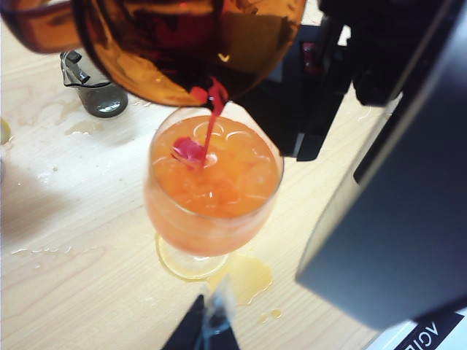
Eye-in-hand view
**Looking at the image, how far left or right of the fingertips is the amber measuring cup at (182, 44)? No need to be exact.**
Left: 1cm.

**distance gripper fingertips→the goblet at (211, 189)?
[A] 31cm [B] 12cm [C] 7cm [D] 19cm**
C

**What is the remaining forward travel for the fingers to reach the amber measuring cup at (182, 44)?
[A] 3cm [B] 7cm [C] 5cm**
C

**Homework: in the wrist camera image, how far above or below the gripper axis is the amber measuring cup at (182, 44)?
[A] down: 6cm [B] up: 6cm**
B

